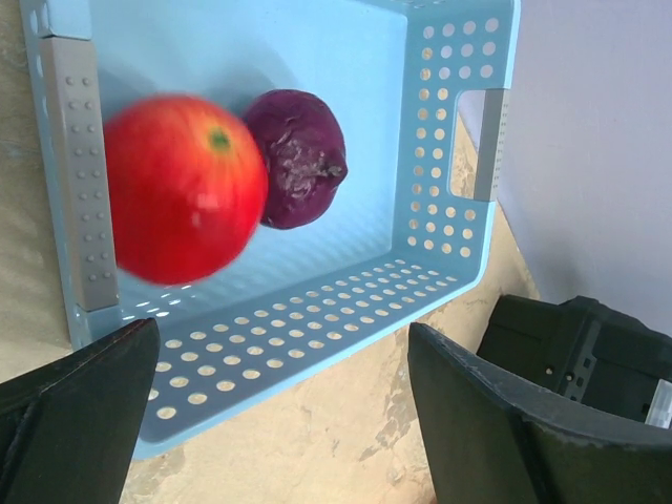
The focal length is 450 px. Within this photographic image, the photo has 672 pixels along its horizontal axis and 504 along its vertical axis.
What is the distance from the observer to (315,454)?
39.6cm

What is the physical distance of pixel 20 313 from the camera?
0.638ft

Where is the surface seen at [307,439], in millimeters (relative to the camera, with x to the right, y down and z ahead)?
(-25, 159, 381)

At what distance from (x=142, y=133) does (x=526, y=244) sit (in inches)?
23.65

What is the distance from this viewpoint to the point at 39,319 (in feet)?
0.66

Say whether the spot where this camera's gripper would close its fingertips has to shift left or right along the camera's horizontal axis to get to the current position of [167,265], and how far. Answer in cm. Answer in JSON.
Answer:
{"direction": "left", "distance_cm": 5.1}

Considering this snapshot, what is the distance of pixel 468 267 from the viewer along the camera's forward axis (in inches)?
14.27

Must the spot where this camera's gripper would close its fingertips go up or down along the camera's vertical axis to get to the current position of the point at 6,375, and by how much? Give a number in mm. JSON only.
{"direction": "down", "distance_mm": 32}

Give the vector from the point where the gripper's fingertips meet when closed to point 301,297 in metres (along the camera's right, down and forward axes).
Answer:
(-0.005, 0.005, 0.155)

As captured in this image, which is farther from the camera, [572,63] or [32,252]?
[572,63]

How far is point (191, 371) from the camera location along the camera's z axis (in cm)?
21.1

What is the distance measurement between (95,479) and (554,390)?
0.55 m

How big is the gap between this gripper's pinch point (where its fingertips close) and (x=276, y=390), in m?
0.08

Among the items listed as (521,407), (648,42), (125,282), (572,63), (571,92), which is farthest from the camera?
(571,92)

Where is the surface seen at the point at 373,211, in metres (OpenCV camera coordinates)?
(0.030, -0.033, 0.373)

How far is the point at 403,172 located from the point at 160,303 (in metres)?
0.23

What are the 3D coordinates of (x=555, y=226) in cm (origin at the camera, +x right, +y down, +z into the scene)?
(27.9, -3.3, 59.6)

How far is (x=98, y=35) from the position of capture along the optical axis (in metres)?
0.19

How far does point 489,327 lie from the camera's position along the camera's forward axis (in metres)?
0.63

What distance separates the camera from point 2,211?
0.18 meters

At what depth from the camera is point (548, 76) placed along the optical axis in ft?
1.29

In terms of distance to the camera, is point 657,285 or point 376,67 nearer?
point 376,67

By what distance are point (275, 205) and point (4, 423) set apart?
0.18 m

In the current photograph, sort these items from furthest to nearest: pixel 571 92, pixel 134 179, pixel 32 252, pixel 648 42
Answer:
1. pixel 571 92
2. pixel 648 42
3. pixel 32 252
4. pixel 134 179

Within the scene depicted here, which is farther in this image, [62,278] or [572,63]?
[572,63]

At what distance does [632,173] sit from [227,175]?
43.2cm

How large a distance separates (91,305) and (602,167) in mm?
483
